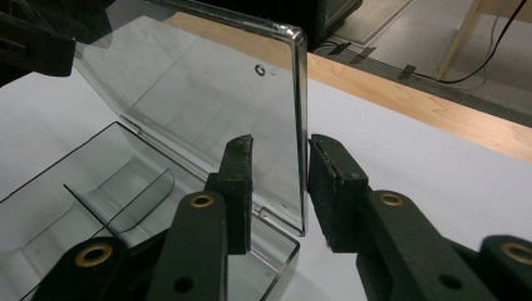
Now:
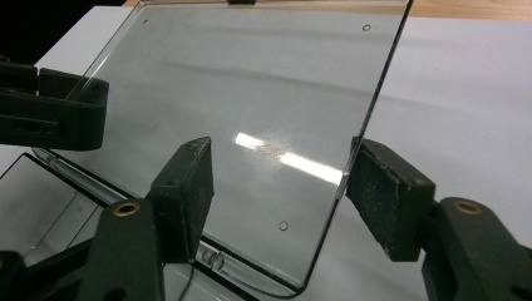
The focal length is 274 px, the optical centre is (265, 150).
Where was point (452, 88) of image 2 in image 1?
[397, 158]
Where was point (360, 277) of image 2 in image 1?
[324, 253]
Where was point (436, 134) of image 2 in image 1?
[382, 183]
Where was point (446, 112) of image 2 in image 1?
[391, 171]
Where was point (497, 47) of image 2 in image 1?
[427, 141]
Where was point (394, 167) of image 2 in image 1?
on the gripper
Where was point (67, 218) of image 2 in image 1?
[117, 180]
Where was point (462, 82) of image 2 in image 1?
[404, 156]
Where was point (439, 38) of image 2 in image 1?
[398, 125]
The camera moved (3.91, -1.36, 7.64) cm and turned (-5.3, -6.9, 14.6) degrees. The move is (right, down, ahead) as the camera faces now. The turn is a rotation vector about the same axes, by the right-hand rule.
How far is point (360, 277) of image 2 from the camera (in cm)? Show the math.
Match in image 1: (324, 253)
Lens distortion: small
Without the rotation = (324, 253) rotated by (5.3, 6.9, -14.6) degrees = (379, 206)
Shift in y = 206 - 277 = -71 px
Pixels from centre = 206 - 150 = 56 px
Depth = (focal length · move down - pixels from centre · move ahead) / shift = (274 · (-1.36) - 56 · 7.64) / (-71) = (-372.64 - 427.84) / (-71) = -800.48 / (-71) = 11.3 cm
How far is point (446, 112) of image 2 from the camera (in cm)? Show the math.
Match in image 1: (391, 171)
Lens distortion: small
Without the rotation = (391, 171) rotated by (5.3, 6.9, -14.6) degrees = (432, 107)
Shift in x = 432 - 446 = -14 px
Pixels from centre = 432 - 265 = 167 px
Depth = (focal length · move right - pixels from centre · move ahead) / shift = (274 · 3.91 - 167 · 7.64) / (-14) = (1071.34 - 1275.88) / (-14) = -204.54 / (-14) = 14.6 cm
